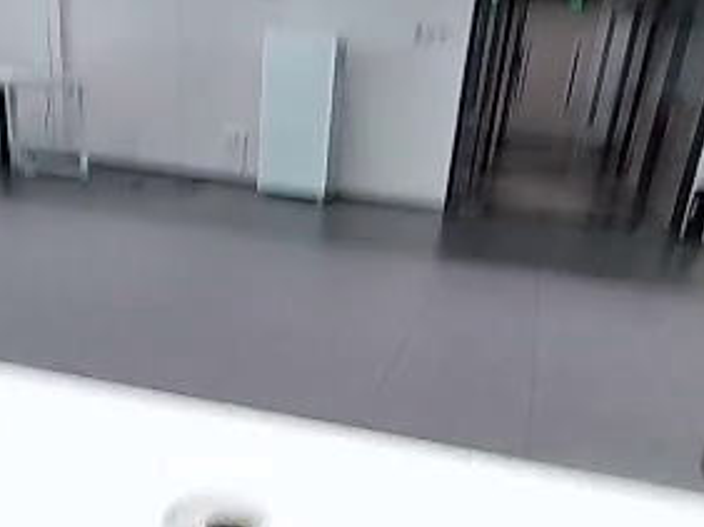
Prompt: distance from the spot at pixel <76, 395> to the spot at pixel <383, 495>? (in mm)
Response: About 242 millimeters

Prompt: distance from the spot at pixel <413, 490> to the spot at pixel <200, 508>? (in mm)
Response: About 130 millimeters

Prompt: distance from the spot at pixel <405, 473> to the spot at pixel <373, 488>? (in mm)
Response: About 30 millimeters

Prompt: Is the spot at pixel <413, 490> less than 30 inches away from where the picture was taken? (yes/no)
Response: Yes

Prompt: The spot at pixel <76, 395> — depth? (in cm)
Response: About 53.7 centimeters

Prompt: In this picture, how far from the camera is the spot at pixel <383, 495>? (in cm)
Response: About 44.1 centimeters

